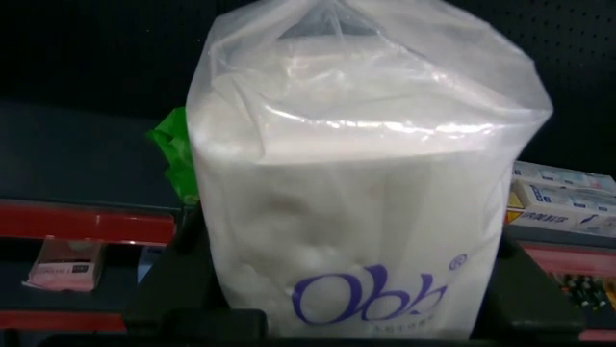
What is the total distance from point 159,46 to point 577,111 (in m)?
0.783

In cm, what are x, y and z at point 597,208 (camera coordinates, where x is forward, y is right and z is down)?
(43.6, 40.4, 4.6)

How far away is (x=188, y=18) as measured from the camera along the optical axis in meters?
0.472

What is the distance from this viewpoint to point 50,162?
366mm

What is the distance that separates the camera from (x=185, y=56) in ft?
1.625

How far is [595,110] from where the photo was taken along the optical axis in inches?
24.55

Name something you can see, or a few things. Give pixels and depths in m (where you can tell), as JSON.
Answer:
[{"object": "soft pack", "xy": [366, 183]}, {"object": "green wipes pack", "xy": [172, 145], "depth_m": 0.286}, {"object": "pink packet", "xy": [63, 265], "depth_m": 0.650}]

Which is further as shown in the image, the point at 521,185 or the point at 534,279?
the point at 521,185

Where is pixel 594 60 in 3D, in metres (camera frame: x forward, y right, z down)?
(0.550, 0.506, -0.202)

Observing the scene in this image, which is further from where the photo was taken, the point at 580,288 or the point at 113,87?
the point at 580,288

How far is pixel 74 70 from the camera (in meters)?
0.465

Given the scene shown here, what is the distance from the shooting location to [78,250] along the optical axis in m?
0.677

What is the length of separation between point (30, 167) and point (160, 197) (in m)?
0.147

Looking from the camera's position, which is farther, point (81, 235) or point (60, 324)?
point (60, 324)

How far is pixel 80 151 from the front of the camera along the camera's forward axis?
383mm

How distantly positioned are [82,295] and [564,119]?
1049 millimetres

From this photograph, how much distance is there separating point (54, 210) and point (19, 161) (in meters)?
0.080

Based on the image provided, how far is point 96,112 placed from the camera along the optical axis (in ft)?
1.400
